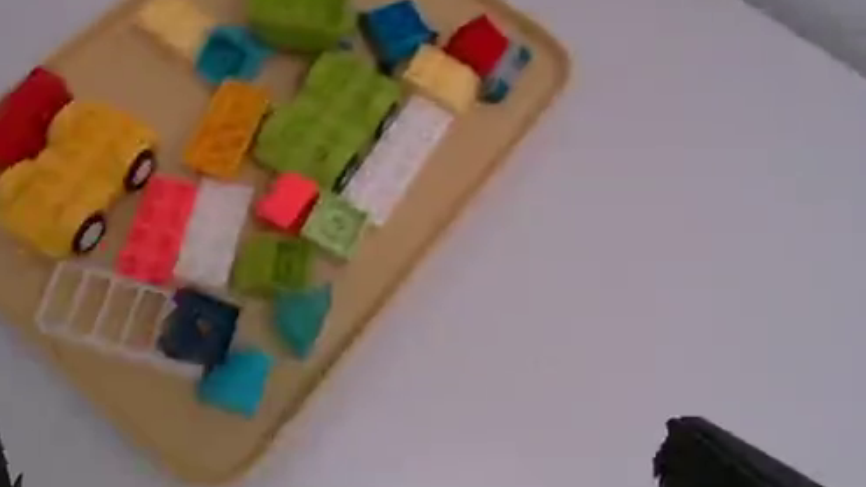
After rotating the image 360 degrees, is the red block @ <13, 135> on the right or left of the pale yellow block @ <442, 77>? Left
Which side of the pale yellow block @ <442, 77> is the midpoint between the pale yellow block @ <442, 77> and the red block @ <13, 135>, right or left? Left
